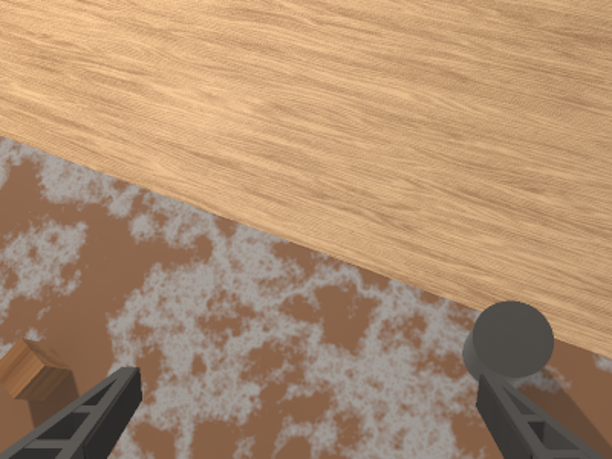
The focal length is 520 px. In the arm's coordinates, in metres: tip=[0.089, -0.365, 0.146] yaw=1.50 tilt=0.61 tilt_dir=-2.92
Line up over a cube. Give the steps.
Cube: at (31, 371)
Going straight down, the gripper lands at: (371, 407)
Error right in the picture ~ -0.230 m
Error up in the picture ~ 0.020 m
Picture right, in the arm's axes = (cos(yaw), sin(yaw)) = (cos(1.50), sin(1.50)) = (0.071, 0.997)
Picture up, in the arm's axes = (-sin(yaw), cos(yaw)) = (-0.997, 0.071)
Move = error right * picture right + error up * picture up = -0.230 * (0.071, 0.997) + 0.020 * (-0.997, 0.071) = (-0.036, -0.228) m
Goal = tip + move = (0.089, -0.365) + (-0.036, -0.228) = (0.053, -0.593) m
Length of the move = sqrt((-0.036)**2 + (-0.228)**2) = 0.231 m
Already lined up (within 0.02 m)? 0.231 >= 0.02, so no
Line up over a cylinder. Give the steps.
Cylinder: at (508, 341)
Going straight down, the gripper lands at: (371, 407)
Error right in the picture ~ 0.077 m
Error up in the picture ~ 0.033 m
Picture right, in the arm's axes = (cos(yaw), sin(yaw)) = (cos(1.50), sin(1.50)) = (0.071, 0.997)
Picture up, in the arm's axes = (-sin(yaw), cos(yaw)) = (-0.997, 0.071)
Move = error right * picture right + error up * picture up = 0.077 * (0.071, 0.997) + 0.033 * (-0.997, 0.071) = (-0.027, 0.079) m
Goal = tip + move = (0.089, -0.365) + (-0.027, 0.079) = (0.062, -0.286) m
Length of the move = sqrt((-0.027)**2 + 0.079**2) = 0.083 m
Already lined up (within 0.02 m)? 0.083 >= 0.02, so no
